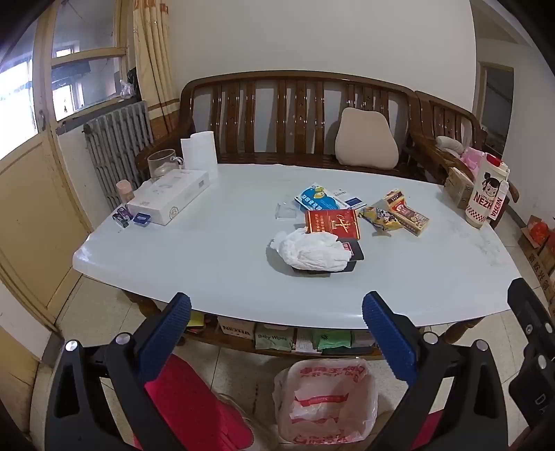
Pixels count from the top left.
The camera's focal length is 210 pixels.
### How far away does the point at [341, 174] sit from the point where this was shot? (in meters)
Its depth is about 0.567 m.

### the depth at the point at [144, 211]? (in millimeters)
Close to 391 mm.

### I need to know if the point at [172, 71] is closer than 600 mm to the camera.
no

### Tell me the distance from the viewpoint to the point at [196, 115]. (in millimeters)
Its depth is about 1324 mm.

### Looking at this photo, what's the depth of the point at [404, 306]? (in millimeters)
Somewhere near 250 mm.

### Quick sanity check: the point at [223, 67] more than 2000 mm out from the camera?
no

